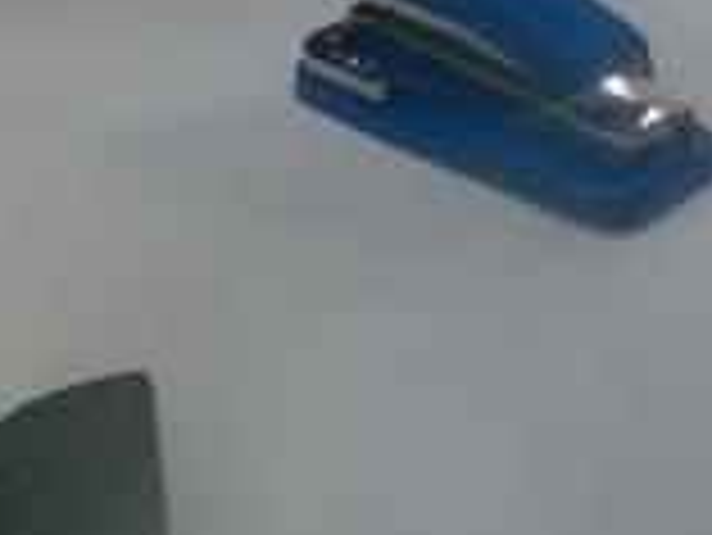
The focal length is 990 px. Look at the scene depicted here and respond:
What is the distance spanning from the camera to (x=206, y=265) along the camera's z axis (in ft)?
0.81

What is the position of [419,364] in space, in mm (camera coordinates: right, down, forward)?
(14, 21, 208)

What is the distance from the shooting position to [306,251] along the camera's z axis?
248 mm

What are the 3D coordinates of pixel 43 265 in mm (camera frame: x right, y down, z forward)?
(-75, 0, 258)

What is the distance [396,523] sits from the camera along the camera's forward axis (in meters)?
0.17

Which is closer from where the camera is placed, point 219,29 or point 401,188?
point 401,188

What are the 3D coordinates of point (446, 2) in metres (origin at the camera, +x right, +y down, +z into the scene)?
(0.025, -0.070, 0.268)

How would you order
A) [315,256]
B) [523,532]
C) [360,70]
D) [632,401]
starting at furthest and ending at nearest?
1. [360,70]
2. [315,256]
3. [632,401]
4. [523,532]

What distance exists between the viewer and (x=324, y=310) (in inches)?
8.95

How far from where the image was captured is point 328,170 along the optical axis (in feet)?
0.92

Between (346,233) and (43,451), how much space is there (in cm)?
18.0

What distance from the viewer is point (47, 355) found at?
0.23m

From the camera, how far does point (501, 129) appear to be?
0.27 metres

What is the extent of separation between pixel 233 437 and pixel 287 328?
34mm

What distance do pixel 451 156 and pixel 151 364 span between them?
0.325ft

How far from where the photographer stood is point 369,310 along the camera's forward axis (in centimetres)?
22.5

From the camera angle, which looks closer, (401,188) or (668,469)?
(668,469)

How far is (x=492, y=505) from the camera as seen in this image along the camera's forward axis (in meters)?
0.17

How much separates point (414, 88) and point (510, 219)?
5.9 cm

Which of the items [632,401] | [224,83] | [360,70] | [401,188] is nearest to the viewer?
[632,401]

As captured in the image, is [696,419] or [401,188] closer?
[696,419]

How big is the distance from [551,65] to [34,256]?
13.7 centimetres

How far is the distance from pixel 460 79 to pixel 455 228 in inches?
1.97
